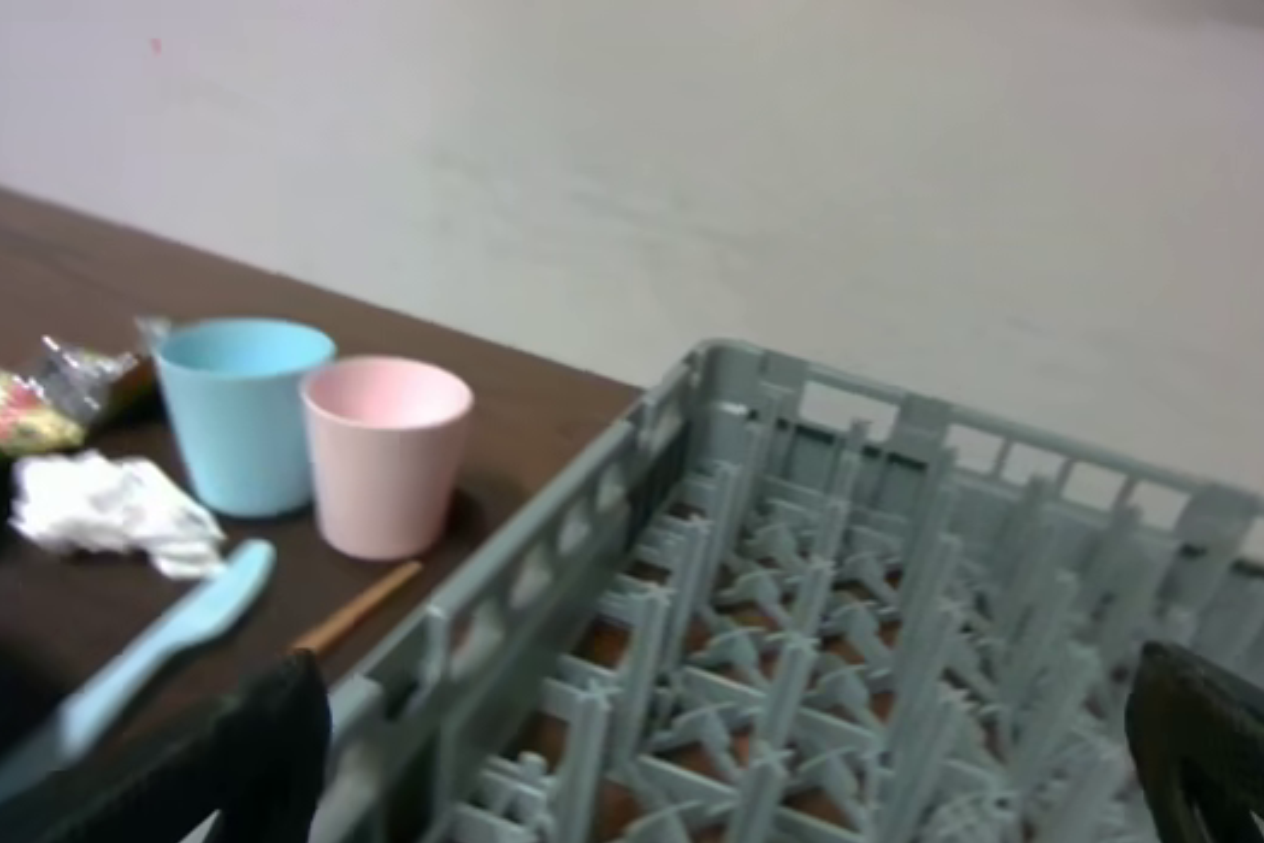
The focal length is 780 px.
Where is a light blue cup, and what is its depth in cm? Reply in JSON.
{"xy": [244, 446], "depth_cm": 36.9}
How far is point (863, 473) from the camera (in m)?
0.520
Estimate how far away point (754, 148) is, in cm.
56.9
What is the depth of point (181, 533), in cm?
35.4
